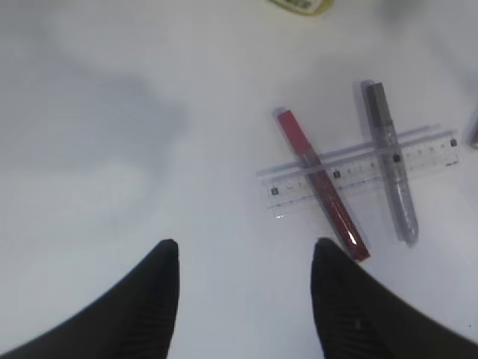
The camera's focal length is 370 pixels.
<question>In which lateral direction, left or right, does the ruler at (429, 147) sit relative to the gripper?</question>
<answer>Right.</answer>
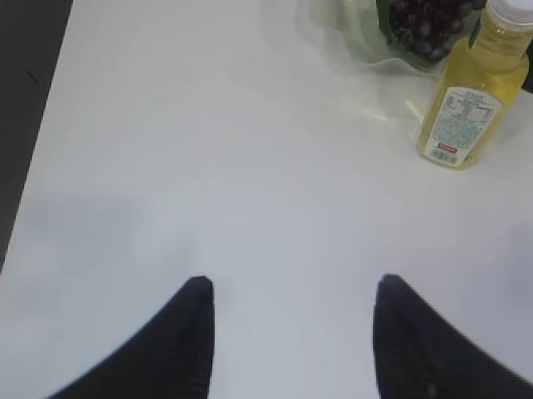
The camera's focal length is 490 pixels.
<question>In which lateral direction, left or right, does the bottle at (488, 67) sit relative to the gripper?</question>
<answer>Right.</answer>
